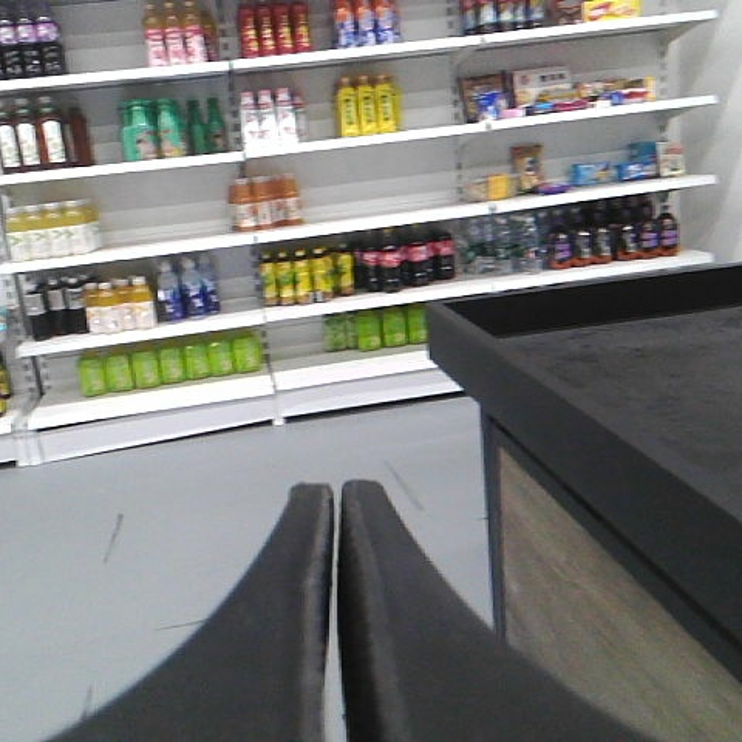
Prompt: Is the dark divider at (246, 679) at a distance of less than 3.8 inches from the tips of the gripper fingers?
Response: yes

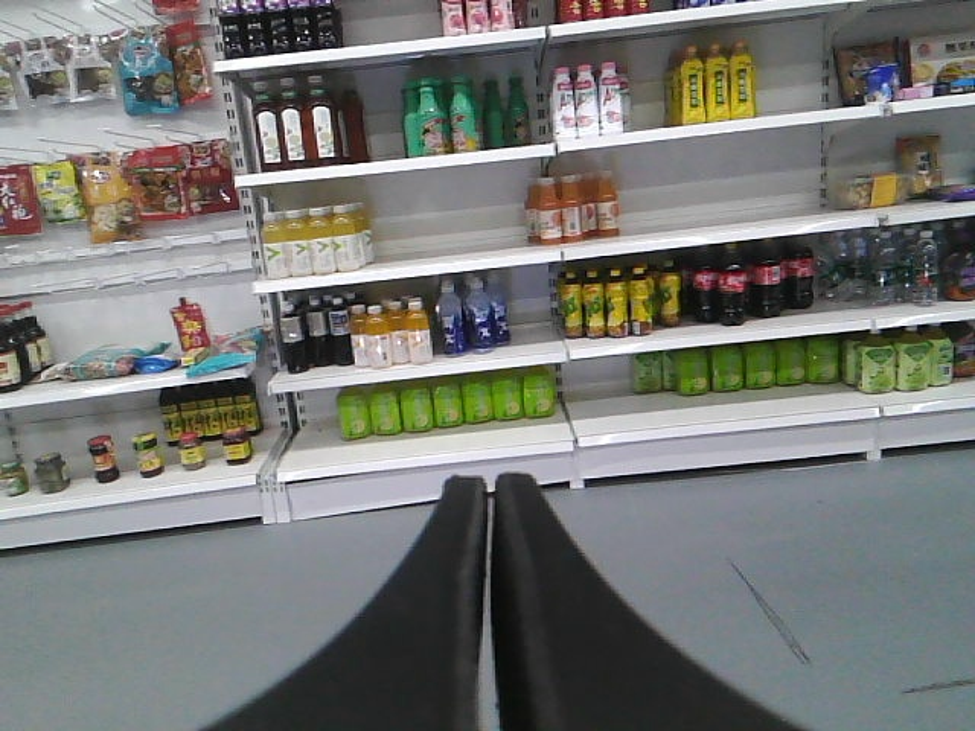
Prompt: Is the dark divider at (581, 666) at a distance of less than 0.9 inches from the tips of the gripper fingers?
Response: no

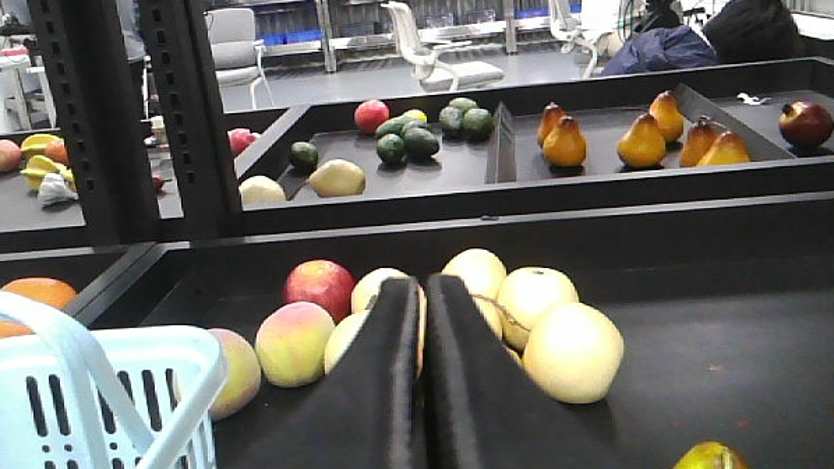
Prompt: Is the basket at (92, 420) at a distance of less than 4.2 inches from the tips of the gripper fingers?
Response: no

